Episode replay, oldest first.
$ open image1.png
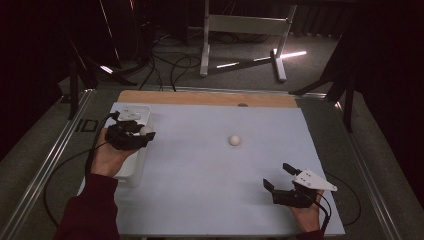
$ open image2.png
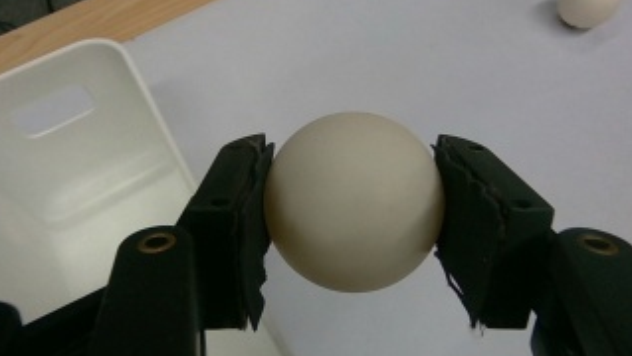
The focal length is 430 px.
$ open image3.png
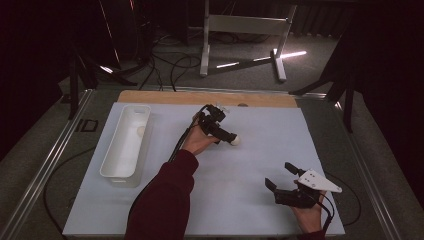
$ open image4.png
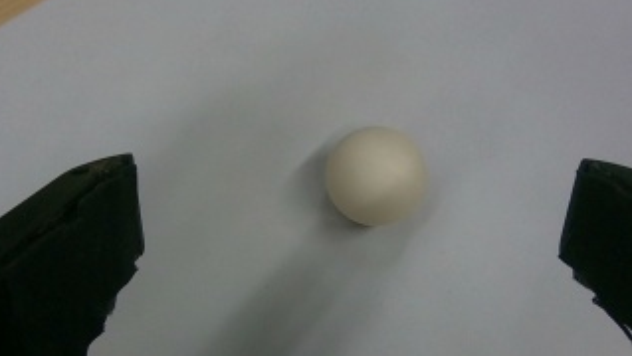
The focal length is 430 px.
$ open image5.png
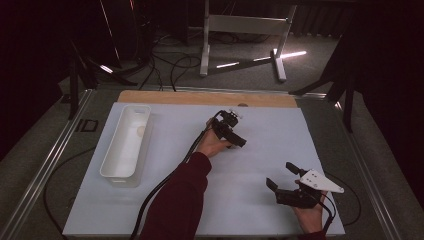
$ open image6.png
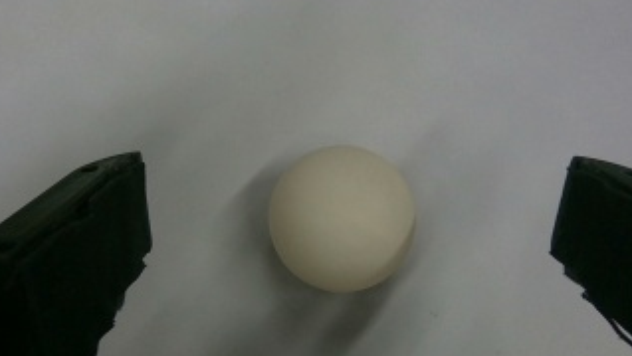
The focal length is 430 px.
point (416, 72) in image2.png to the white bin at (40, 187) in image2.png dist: 260 millimeters.
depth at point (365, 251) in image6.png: 106 millimeters.
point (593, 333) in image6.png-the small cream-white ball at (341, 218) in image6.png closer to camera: The small cream-white ball at (341, 218) in image6.png.
